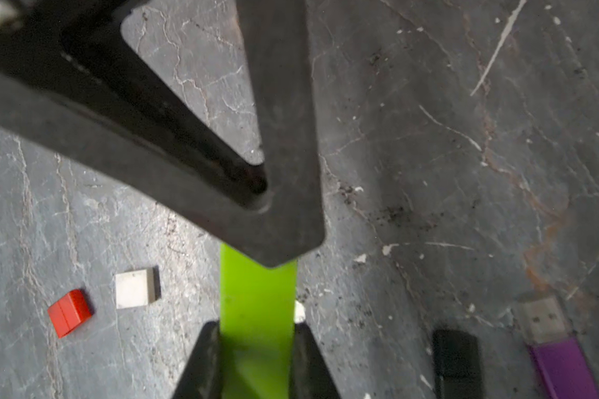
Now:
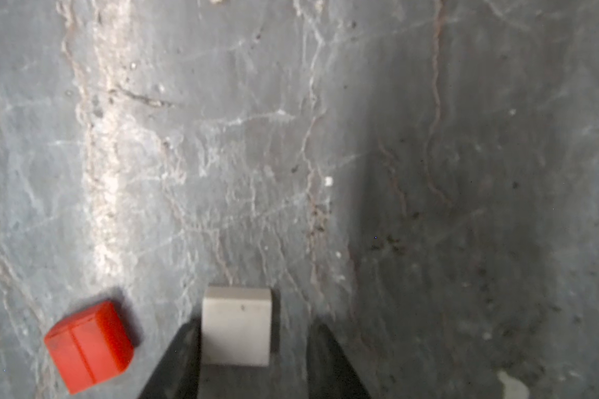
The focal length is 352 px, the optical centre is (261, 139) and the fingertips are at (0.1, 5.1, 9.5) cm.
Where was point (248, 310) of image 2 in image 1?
[136, 276]
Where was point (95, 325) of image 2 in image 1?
[70, 302]
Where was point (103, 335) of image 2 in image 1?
[75, 307]
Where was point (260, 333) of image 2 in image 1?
[141, 288]
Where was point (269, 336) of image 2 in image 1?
[147, 288]
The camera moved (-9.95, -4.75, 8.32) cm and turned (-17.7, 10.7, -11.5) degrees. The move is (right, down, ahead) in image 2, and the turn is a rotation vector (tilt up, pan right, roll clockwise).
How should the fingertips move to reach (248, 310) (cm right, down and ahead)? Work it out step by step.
Same point in image 1: (136, 276)
Lens distortion: small
Corrected for the turn = (136, 276) rotated by (17.7, -10.7, 11.5) degrees = (51, 134)
Shift in x = 51 − 248 = -197 px
Pixels from centre = 51 − 261 = -210 px
Depth = (focal length × move right − pixels from centre × move ahead) ÷ shift = (352 × (-9.95) − (-210) × 8.32) ÷ (-197) = (-3502.4 − (-1747.2)) ÷ (-197) = -1755.2 ÷ (-197) = 8.9 cm
Right of the camera ≈ -0.3 cm
Down from the camera ≈ 4.0 cm
From the fingertips = (right, down, depth) − fingertips = (-0.3, 4.0, 8.9) − (0.1, 5.1, 9.5) = (-0.4, -1.1, -0.6) cm
Between the fingers? maybe
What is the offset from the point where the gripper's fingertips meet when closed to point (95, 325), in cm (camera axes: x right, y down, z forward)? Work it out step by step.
Same point in image 1: (70, 302)
Lens distortion: small
Corrected for the turn = (70, 302) rotated by (17.7, -10.7, 11.5) degrees = (-27, 148)
Shift in y = 148 − 325 = -177 px
Pixels from centre = 148 − 139 = 9 px
Depth = (focal length × move down − pixels from centre × move ahead) ÷ shift = (352 × (-4.75) − 9 × 8.32) ÷ (-177) = (-1672 − 74.88) ÷ (-177) = -1746.88 ÷ (-177) = 9.9 cm
Right of the camera ≈ -4.6 cm
Down from the camera ≈ 4.9 cm
From the fingertips = (right, down, depth) − fingertips = (-4.6, 4.9, 9.9) − (0.1, 5.1, 9.5) = (-4.7, -0.2, 0.4) cm
Between the fingers? maybe
